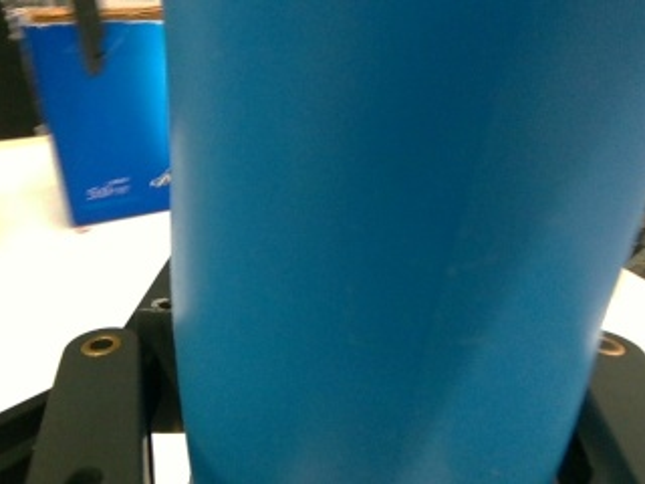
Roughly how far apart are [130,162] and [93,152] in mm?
30

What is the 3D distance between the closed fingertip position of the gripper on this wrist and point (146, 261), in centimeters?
26.6

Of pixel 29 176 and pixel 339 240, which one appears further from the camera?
pixel 29 176

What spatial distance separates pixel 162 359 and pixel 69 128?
12.32 inches

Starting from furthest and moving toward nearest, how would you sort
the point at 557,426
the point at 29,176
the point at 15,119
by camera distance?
the point at 15,119
the point at 29,176
the point at 557,426

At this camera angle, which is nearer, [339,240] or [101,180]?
[339,240]

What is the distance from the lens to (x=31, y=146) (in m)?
0.504

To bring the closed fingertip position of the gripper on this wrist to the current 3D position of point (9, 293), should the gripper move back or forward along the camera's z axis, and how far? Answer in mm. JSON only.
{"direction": "forward", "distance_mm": 178}

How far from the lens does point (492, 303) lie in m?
0.049

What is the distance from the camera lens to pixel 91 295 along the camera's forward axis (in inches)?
11.77

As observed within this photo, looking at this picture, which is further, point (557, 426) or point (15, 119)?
point (15, 119)

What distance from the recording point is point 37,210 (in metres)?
0.385

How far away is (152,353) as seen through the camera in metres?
0.083

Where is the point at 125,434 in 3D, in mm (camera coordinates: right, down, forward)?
(-27, 27, 58)

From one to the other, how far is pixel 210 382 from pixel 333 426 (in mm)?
20

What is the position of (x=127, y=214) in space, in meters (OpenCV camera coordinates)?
(-0.177, -0.025, 0.385)

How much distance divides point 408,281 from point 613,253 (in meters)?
0.026

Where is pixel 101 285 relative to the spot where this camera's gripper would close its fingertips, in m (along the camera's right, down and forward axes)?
(-0.161, 0.026, 0.197)

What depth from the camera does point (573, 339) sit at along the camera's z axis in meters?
0.057

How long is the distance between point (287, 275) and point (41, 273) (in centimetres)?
33.7

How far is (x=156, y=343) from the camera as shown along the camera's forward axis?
8.4 centimetres

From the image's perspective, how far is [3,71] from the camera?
1286 millimetres

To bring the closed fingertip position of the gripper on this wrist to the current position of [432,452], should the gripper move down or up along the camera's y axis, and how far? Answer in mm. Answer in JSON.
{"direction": "down", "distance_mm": 20}

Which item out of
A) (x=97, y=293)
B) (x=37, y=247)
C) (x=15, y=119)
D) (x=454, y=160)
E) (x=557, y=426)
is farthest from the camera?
(x=15, y=119)

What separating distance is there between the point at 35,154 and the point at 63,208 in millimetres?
153

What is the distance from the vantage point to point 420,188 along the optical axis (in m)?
0.043

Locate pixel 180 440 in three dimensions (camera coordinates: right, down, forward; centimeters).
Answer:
(-7.3, 10.3, 22.0)
